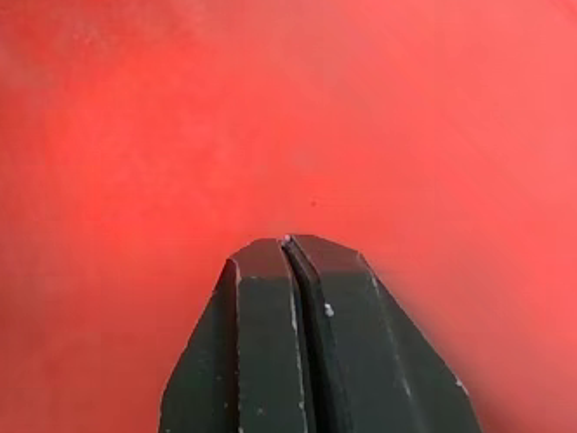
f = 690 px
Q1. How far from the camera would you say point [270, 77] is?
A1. I'd say 11.7 centimetres.

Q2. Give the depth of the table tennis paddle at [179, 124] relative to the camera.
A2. Roughly 11.1 centimetres from the viewpoint.

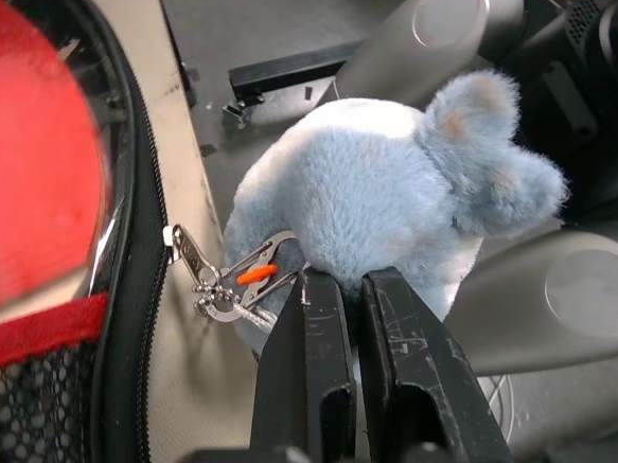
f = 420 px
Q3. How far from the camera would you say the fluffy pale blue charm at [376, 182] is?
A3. I'd say 9.3 centimetres.

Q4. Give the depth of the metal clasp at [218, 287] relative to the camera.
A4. Roughly 11.2 centimetres from the viewpoint.

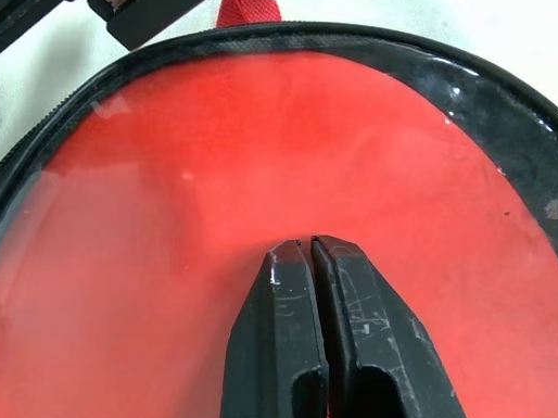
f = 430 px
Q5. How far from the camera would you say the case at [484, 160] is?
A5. I'd say 11.6 centimetres.

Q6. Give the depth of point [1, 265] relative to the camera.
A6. Roughly 10.9 centimetres from the viewpoint.

